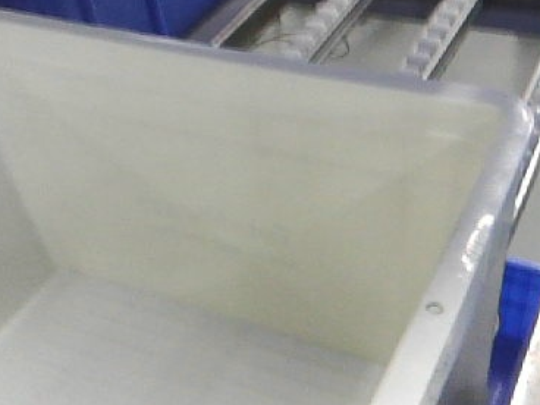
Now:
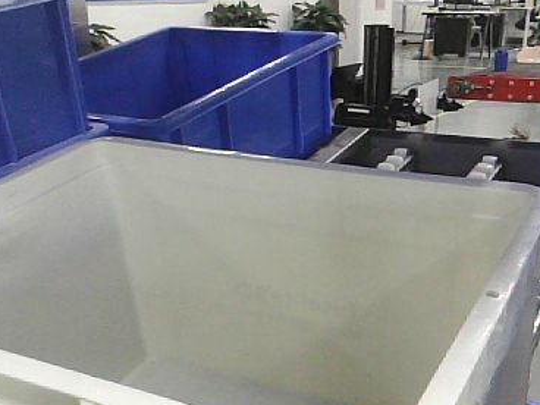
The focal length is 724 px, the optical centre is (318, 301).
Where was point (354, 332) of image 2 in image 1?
[289, 258]
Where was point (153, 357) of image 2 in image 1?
[61, 272]
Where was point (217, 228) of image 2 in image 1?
[109, 129]
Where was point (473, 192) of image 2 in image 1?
[427, 103]
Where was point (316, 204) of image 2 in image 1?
[227, 108]
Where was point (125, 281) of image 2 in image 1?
[8, 190]
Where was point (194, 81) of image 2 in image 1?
out of view
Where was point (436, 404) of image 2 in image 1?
out of view
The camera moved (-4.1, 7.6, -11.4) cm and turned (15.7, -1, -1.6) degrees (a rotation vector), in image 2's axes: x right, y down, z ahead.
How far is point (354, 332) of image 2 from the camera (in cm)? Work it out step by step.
Match in image 1: (289, 258)
Lens distortion: small
Without the rotation = (289, 258) rotated by (-15.7, 1, 1.6) degrees = (300, 458)
Shift in y = 458 − 332 = 126 px
Pixels from centre = 458 − 301 = 157 px
Depth = (focal length × move down − pixels from centre × move ahead) ÷ shift = (724 × 7.6 − 157 × (-11.4)) ÷ 126 = (5502.4 − (-1789.8)) ÷ 126 = 7292.2 ÷ 126 = 57.9 cm
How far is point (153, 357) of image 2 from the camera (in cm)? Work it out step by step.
Match in image 1: (61, 272)
Lens distortion: small
Without the rotation = (61, 272) rotated by (-15.7, 1, 1.6) degrees = (67, 466)
Shift in y = 466 − 357 = 109 px
Pixels from centre = 466 − 301 = 165 px
Depth = (focal length × move down − pixels from centre × move ahead) ÷ shift = (724 × 7.6 − 165 × (-11.4)) ÷ 109 = (5502.4 − (-1881)) ÷ 109 = 7383.4 ÷ 109 = 67.7 cm
